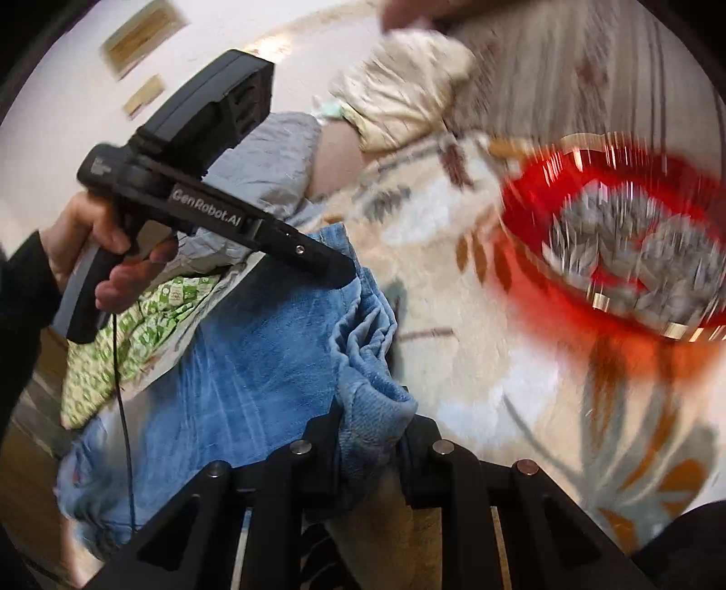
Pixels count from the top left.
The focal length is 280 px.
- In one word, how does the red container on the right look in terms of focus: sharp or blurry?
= Blurry
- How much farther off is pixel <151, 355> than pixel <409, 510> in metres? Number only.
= 0.364
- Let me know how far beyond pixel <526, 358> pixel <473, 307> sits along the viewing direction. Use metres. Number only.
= 0.044
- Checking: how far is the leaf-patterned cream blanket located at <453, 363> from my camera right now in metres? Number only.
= 0.154
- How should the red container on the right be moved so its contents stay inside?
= Keep it level and move it slowly so that nothing spills out.
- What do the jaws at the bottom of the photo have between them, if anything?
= They are pinching a bunched-up fold of blue denim.
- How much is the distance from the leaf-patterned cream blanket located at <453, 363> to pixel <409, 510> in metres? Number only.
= 0.084
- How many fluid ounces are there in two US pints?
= 32 fluid ounces
